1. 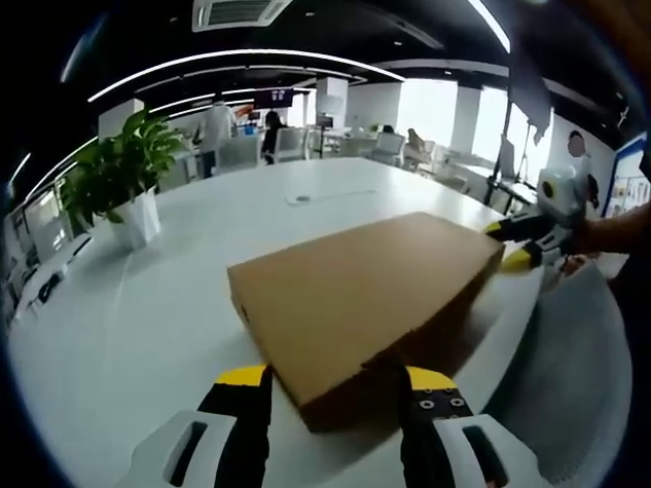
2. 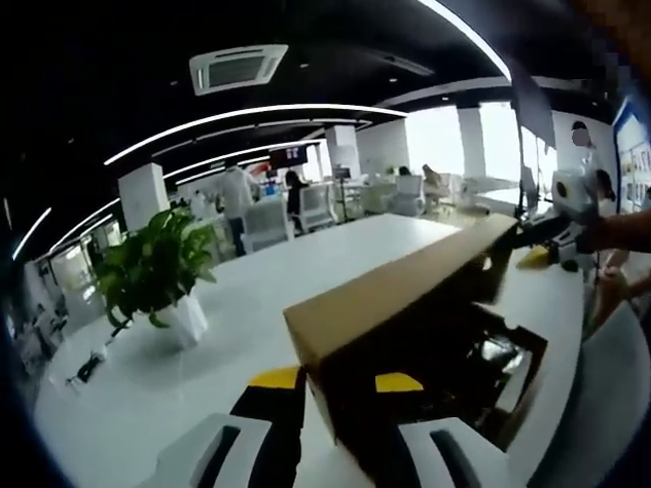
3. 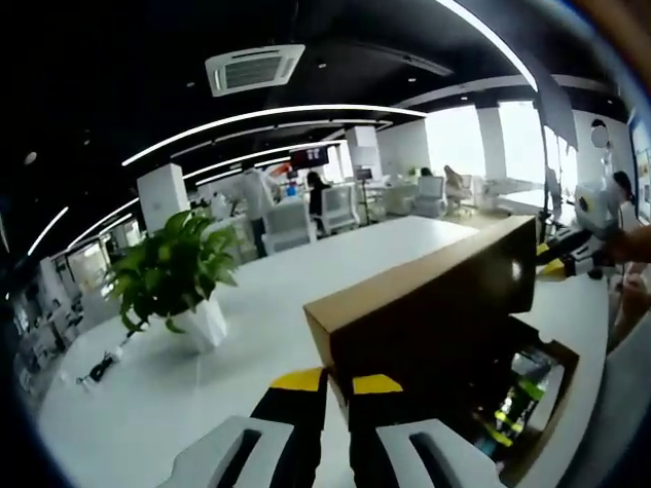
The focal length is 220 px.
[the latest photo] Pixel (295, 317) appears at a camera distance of 51.6 cm.
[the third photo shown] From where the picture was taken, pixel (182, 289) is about 36.8 cm away.
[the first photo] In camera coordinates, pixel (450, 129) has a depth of 355.4 cm.
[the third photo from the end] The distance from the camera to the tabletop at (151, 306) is 25.7 cm.
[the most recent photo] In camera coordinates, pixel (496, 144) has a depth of 298.4 cm.
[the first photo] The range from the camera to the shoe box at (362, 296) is 14.2 cm.
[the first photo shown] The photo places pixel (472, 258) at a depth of 18.5 cm.
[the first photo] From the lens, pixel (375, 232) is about 22.2 cm away.
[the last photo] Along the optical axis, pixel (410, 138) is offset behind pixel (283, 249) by 273.0 cm.
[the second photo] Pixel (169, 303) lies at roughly 37.5 cm from the camera.
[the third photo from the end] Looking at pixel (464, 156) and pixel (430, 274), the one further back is pixel (464, 156).
